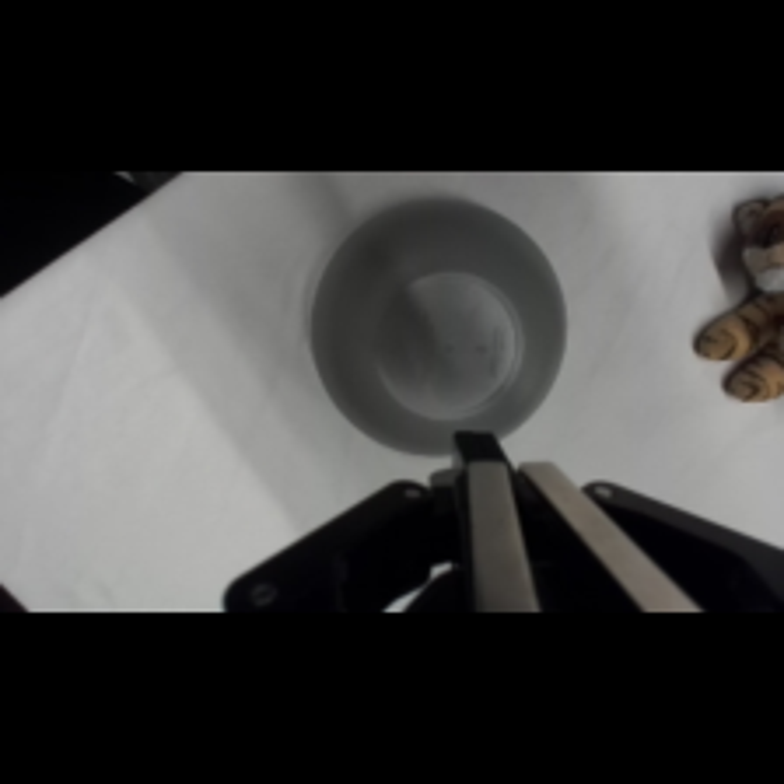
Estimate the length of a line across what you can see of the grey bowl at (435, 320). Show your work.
Real span ≈ 15.8 cm
Opposite edges: (316, 363), (559, 287)
Span in pixels = √((559 - 316)² + (363 - 287)²) = 255 px
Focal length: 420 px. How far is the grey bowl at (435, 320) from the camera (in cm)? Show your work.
Depth = focal length × real span / span in pixels = 420 × 15.8 / 255 = 26.0 cm
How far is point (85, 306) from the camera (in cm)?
28.9
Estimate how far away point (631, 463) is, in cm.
32.7
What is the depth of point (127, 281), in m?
0.285
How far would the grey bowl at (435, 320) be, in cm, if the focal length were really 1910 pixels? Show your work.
Depth = focal length × real span / span in pixels = 1910 × 15.8 / 255 = 118.3 cm
